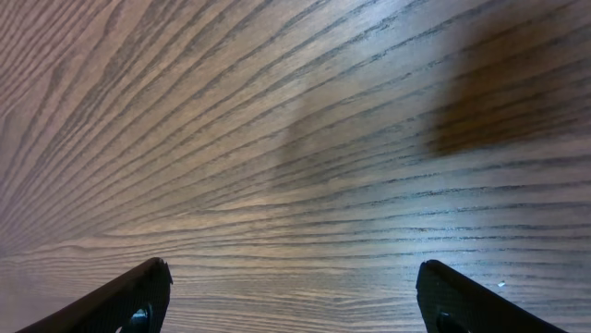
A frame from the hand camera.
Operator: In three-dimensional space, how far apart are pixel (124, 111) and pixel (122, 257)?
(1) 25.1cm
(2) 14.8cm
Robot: (2)
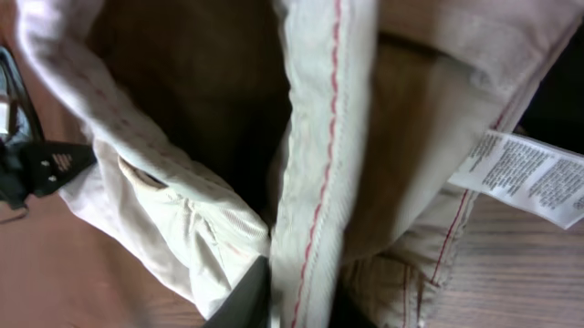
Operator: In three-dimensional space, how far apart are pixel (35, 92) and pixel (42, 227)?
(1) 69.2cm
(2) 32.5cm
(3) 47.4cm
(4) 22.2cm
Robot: (3)
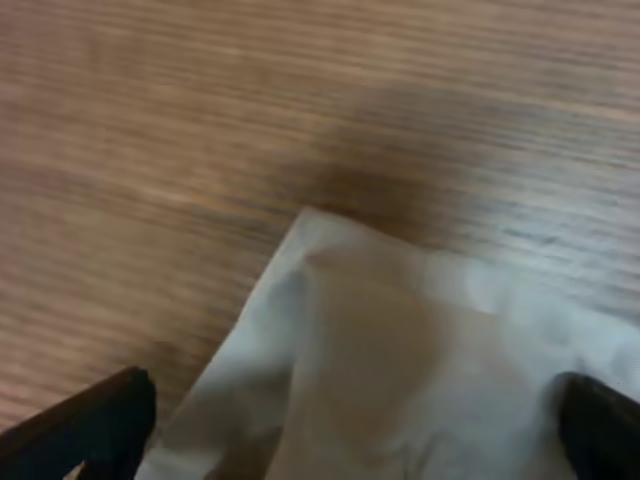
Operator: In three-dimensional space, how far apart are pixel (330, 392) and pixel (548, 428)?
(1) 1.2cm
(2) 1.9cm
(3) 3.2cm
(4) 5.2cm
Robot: (4)
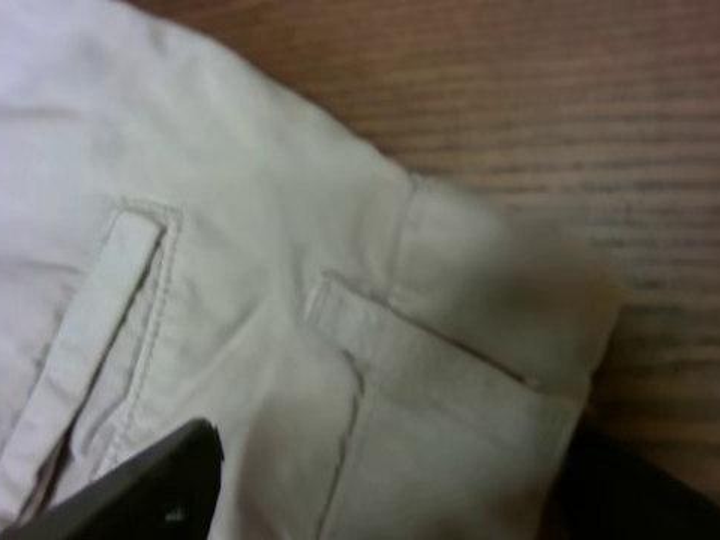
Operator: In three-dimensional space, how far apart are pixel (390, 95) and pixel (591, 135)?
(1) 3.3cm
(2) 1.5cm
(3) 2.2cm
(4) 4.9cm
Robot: (4)
